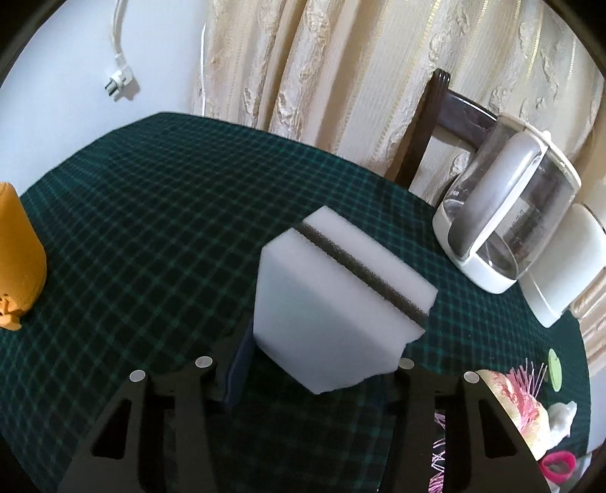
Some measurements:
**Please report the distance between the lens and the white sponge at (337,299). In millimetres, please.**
The distance from the camera to the white sponge at (337,299) is 65 mm.

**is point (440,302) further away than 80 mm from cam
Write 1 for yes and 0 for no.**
1

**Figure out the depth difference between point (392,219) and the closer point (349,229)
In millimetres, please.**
From the camera, point (392,219) is more distant than point (349,229) by 160 mm.

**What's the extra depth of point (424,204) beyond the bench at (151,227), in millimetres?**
The depth of point (424,204) exceeds that of the bench at (151,227) by 133 mm.

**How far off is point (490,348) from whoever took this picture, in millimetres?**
The distance from the camera to point (490,348) comes out to 150 mm.

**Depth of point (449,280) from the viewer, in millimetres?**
From the lens, point (449,280) is about 195 mm away.

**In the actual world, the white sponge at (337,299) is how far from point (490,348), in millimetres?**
The white sponge at (337,299) and point (490,348) sit about 196 mm from each other.

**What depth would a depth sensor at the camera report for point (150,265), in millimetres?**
Point (150,265) lies at roughly 135 mm from the camera.

